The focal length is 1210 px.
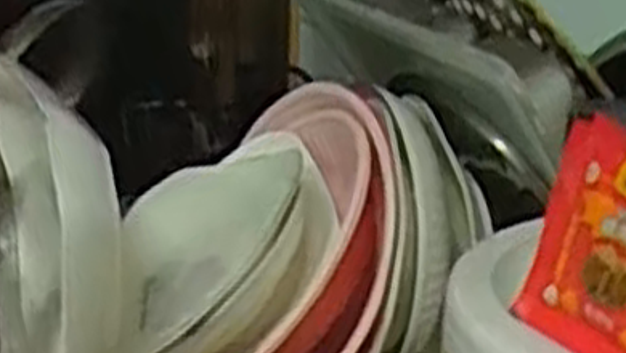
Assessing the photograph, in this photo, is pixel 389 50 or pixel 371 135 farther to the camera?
pixel 389 50

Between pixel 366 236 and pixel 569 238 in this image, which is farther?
pixel 366 236

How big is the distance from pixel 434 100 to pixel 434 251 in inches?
2.96

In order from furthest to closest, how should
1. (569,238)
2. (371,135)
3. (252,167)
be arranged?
(252,167) → (371,135) → (569,238)

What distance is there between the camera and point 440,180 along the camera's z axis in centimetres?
59.7

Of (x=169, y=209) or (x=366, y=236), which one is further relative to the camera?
(x=169, y=209)

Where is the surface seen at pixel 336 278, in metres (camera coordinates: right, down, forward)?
(0.011, 0.049, 0.588)

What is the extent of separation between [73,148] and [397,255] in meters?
0.174

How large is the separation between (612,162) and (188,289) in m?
0.279

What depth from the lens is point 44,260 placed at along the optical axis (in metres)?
0.678

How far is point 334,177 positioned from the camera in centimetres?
66.2

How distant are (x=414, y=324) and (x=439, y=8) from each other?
0.166 m

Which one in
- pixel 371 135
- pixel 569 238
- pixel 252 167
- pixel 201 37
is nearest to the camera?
pixel 569 238

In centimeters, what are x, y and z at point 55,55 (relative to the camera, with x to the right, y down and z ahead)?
(-12.8, -6.0, 61.3)

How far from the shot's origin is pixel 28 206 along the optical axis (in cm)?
63.9

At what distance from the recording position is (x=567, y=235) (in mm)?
427

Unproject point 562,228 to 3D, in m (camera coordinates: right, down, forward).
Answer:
(0.089, 0.019, 0.428)

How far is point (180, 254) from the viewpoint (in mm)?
640

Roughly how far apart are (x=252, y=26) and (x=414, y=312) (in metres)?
0.250

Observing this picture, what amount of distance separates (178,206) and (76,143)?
17.1cm

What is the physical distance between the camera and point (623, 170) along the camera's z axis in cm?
40.6

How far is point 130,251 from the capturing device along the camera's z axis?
0.658m

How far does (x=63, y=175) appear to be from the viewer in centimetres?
50.4
